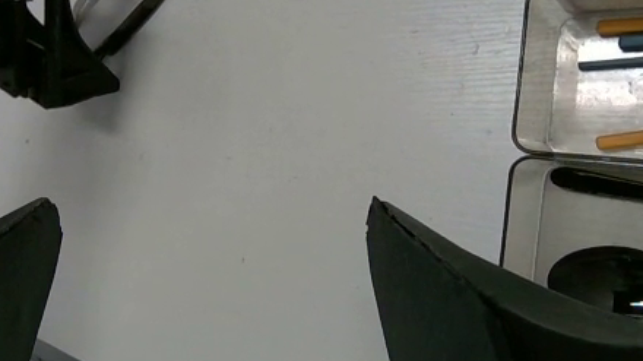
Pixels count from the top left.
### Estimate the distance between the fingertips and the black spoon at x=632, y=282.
9 in.

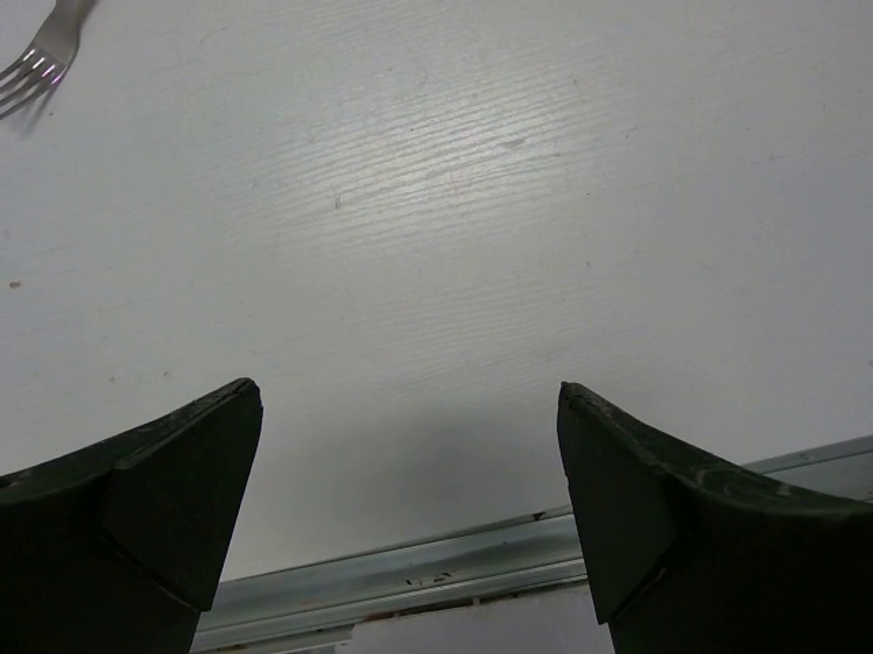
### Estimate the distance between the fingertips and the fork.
12 in.

